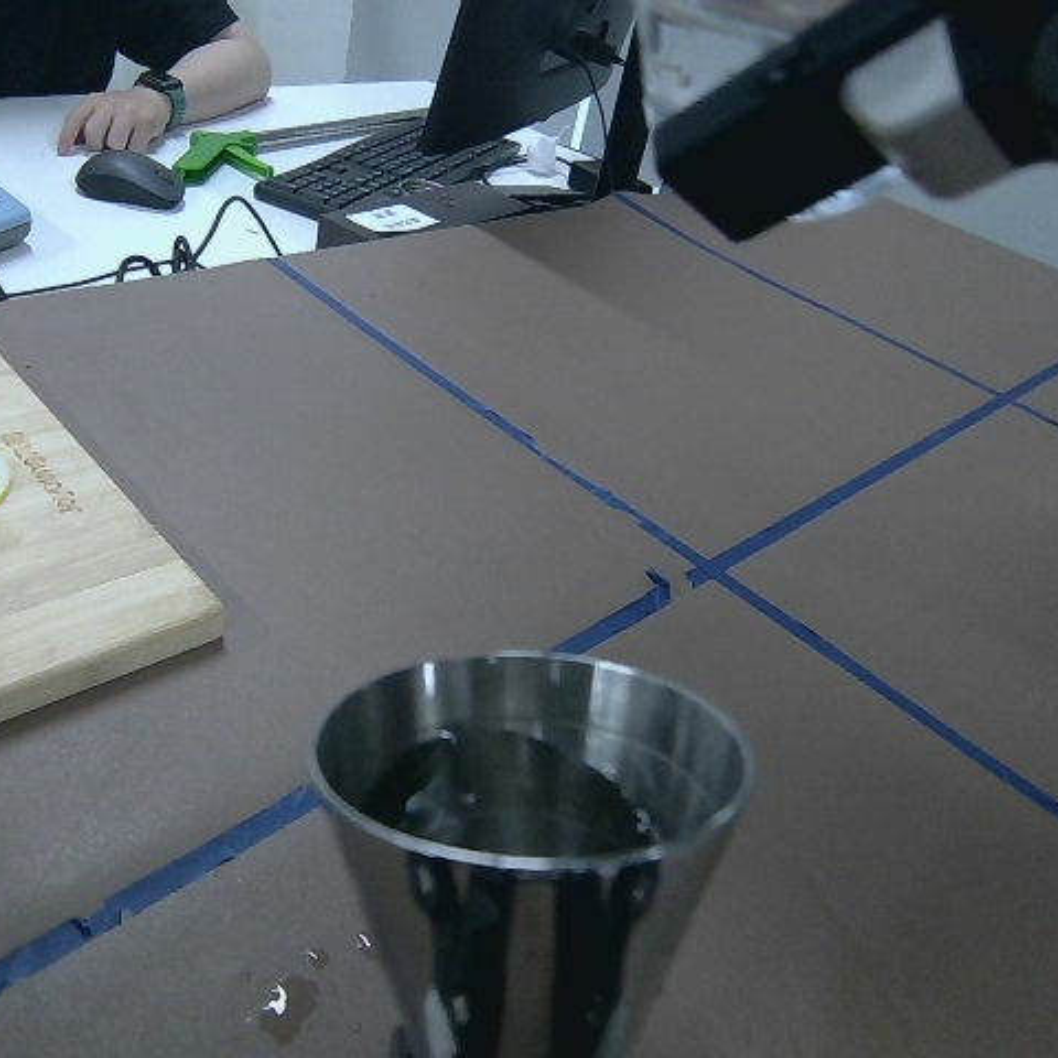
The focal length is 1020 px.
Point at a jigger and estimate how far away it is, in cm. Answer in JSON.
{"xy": [536, 805], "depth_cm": 13.9}
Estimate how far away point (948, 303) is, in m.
0.93
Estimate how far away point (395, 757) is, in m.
0.14
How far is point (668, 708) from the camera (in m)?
0.13
